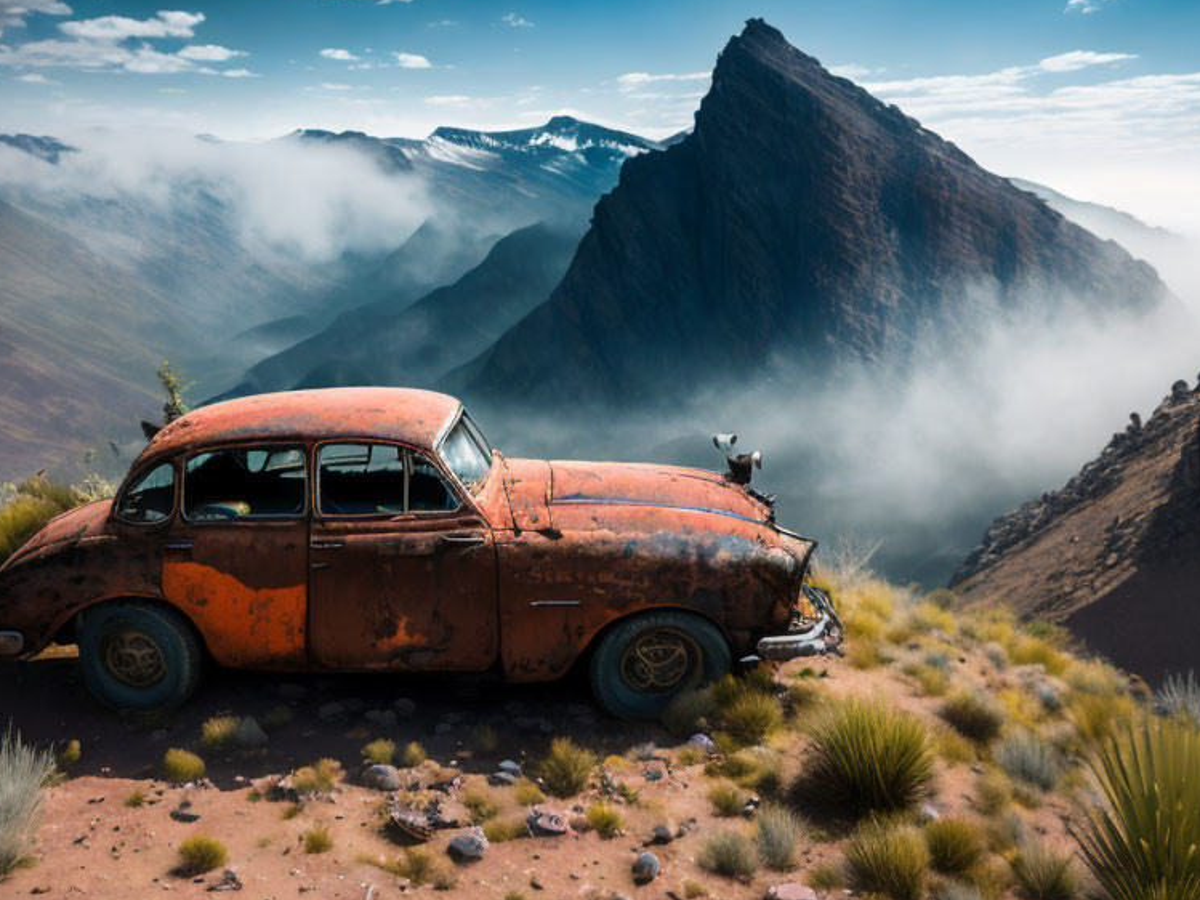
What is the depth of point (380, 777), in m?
4.20
